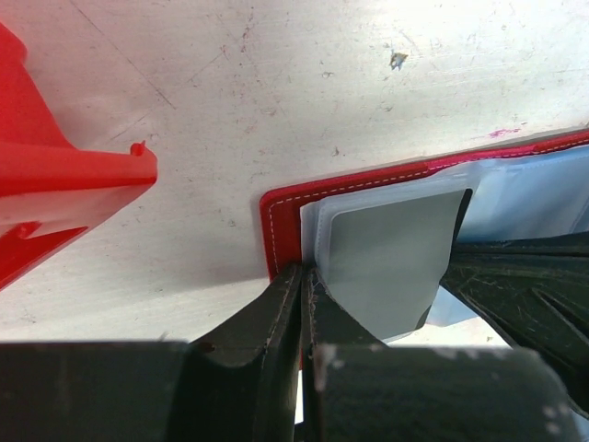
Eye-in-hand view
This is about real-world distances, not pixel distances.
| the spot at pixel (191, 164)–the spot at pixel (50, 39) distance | 4 cm |
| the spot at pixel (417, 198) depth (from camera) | 14 cm |
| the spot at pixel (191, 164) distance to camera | 11 cm |
